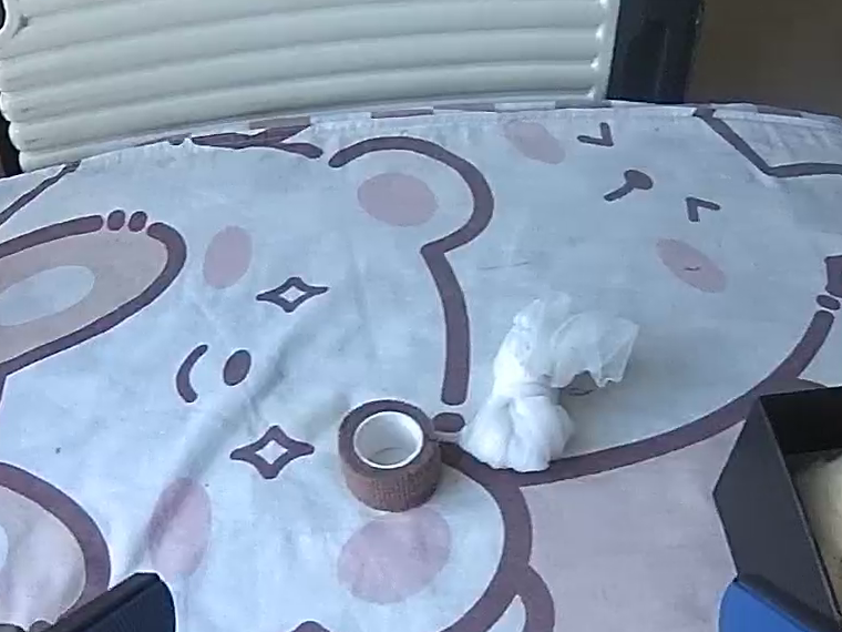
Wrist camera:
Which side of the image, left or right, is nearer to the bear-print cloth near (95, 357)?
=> left
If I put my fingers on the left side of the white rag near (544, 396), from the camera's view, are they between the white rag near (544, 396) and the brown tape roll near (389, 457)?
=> yes
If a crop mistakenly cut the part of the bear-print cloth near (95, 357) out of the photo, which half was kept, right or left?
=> right
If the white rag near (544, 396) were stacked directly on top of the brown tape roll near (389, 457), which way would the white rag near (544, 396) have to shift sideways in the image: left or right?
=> left
